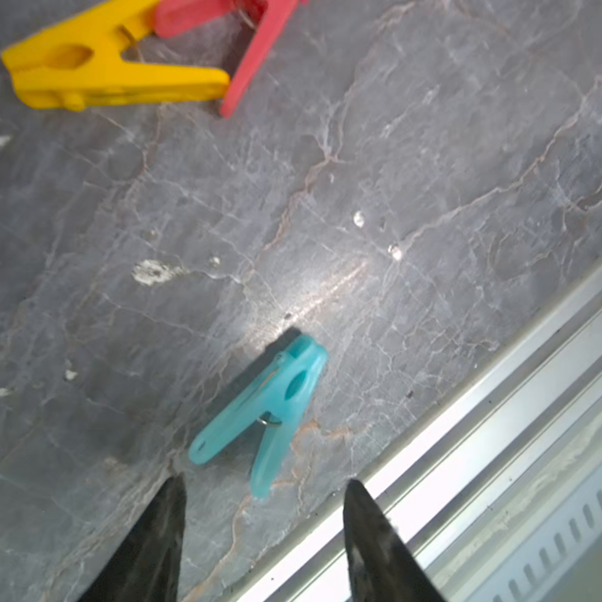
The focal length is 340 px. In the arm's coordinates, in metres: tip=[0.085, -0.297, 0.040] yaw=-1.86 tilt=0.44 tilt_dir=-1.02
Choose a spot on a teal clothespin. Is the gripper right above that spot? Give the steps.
Teal clothespin: pixel (260, 415)
Going straight down, the gripper lands at: (235, 436)
Offset right in the picture ≈ 0.006 m
Offset up in the picture ≈ 0.011 m
Picture right, in the arm's axes = (cos(yaw), sin(yaw)) = (cos(-1.86), sin(-1.86)) = (-0.285, -0.958)
Picture up, in the arm's axes = (-sin(yaw), cos(yaw)) = (0.958, -0.285)
Move = offset right × picture right + offset up × picture up = 0.006 × (-0.285, -0.958) + 0.011 × (0.958, -0.285) = (0.009, -0.009) m
New position = tip + move = (0.085, -0.297) + (0.009, -0.009) = (0.094, -0.306) m
Length of the move = √(0.009² + (-0.009)²) = 0.013 m
Lined up (within 0.02 m)? 0.013 < 0.02, so yes
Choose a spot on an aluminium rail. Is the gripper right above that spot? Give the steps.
Aluminium rail: pixel (504, 420)
Going straight down, the gripper lands at: (235, 436)
Offset right in the picture ≈ 0.127 m
Offset up in the picture ≈ -0.011 m, ignoring height (the point only appears above the landing spot because of the viewpoint)
Picture right, in the arm's axes = (cos(yaw), sin(yaw)) = (cos(-1.86), sin(-1.86)) = (-0.285, -0.958)
Picture up, in the arm's axes = (-sin(yaw), cos(yaw)) = (0.958, -0.285)
Move = offset right × picture right + offset up × picture up = 0.127 × (-0.285, -0.958) + (-0.011) × (0.958, -0.285) = (-0.047, -0.119) m
New position = tip + move = (0.085, -0.297) + (-0.047, -0.119) = (0.038, -0.416) m
Length of the move = √((-0.047)² + (-0.119)²) = 0.128 m
Lined up (within 0.02 m)? 0.128 ≥ 0.02, so no
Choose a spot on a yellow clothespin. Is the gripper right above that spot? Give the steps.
Yellow clothespin: pixel (103, 69)
Going straight down, the gripper lands at: (235, 436)
Offset right in the picture ≈ -0.035 m
Offset up in the picture ≈ 0.105 m
Picture right, in the arm's axes = (cos(yaw), sin(yaw)) = (cos(-1.86), sin(-1.86)) = (-0.285, -0.958)
Picture up, in the arm's axes = (-sin(yaw), cos(yaw)) = (0.958, -0.285)
Move = offset right × picture right + offset up × picture up = -0.035 × (-0.285, -0.958) + 0.105 × (0.958, -0.285) = (0.111, 0.004) m
New position = tip + move = (0.085, -0.297) + (0.111, 0.004) = (0.196, -0.293) m
Length of the move = √(0.111² + 0.004²) = 0.111 m
Lined up (within 0.02 m)? 0.111 ≥ 0.02, so no
